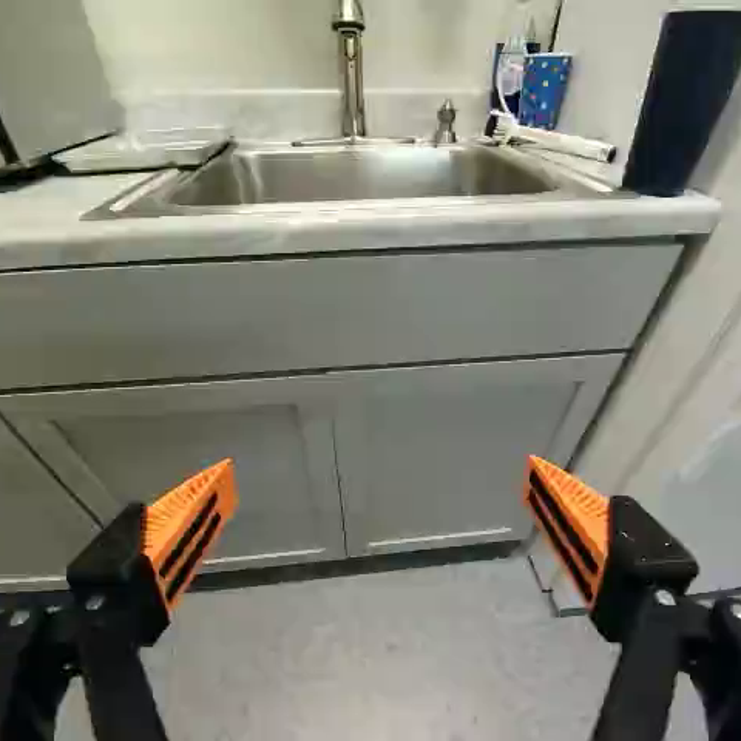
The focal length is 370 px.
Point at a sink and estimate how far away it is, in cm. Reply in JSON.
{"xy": [365, 179], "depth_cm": 77.5}
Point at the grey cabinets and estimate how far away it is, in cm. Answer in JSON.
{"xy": [471, 446], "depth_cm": 65.3}
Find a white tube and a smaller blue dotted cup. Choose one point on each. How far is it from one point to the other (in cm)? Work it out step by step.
White tube: at (562, 144), depth: about 66.0 cm
Smaller blue dotted cup: at (545, 88), depth: about 68.8 cm
Gap in the image plane: about 12.7 cm
Depth gap = 68.8 - 66.0 = 2.8 cm
Straight-line distance = sqrt(gap in the image plane^2 + depth gap^2) = sqrt(12.7^2 + 2.8^2) = 13.0 cm
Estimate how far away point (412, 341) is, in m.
0.496
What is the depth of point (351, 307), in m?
0.455
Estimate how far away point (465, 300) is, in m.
0.465
